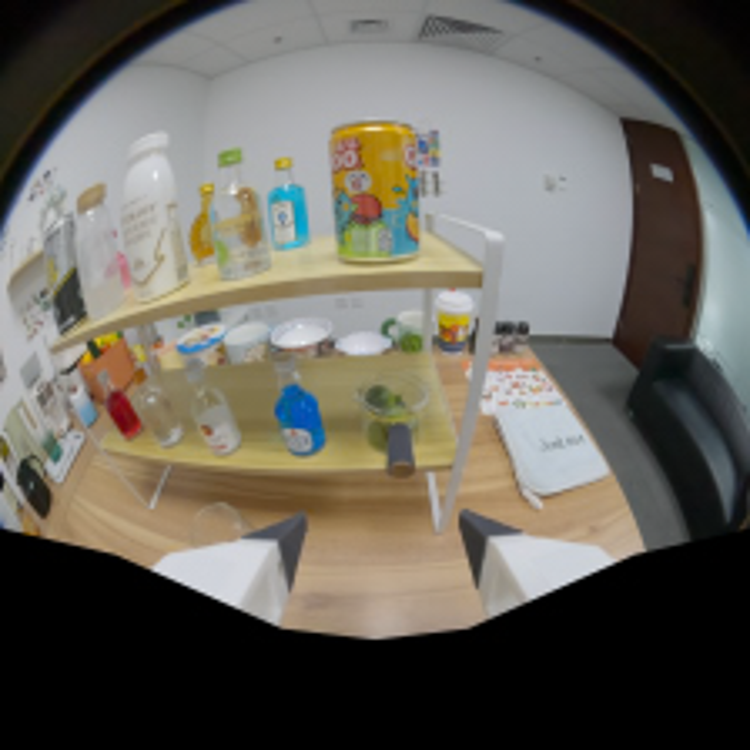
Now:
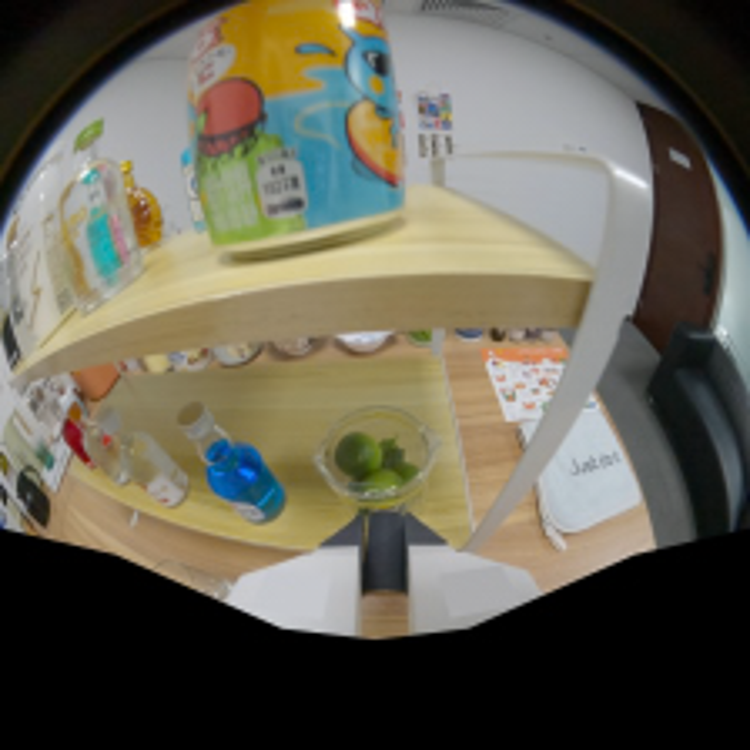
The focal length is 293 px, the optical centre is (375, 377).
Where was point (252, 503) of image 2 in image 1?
[308, 431]
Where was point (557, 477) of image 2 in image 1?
[528, 451]
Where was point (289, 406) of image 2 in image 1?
[320, 385]
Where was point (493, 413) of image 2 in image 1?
[474, 408]
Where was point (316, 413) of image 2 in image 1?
[341, 388]
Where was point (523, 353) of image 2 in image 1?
[498, 364]
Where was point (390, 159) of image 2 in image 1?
[416, 231]
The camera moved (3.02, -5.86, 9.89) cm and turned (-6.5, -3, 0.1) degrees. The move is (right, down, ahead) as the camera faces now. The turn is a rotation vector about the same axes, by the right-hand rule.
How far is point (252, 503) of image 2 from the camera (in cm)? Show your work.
In image 1: (308, 431)
Lens distortion: too large to triangulate
Depth: about 15.6 cm
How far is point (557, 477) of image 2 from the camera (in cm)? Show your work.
In image 1: (528, 451)
Lens distortion: too large to triangulate
Depth: about 31.5 cm
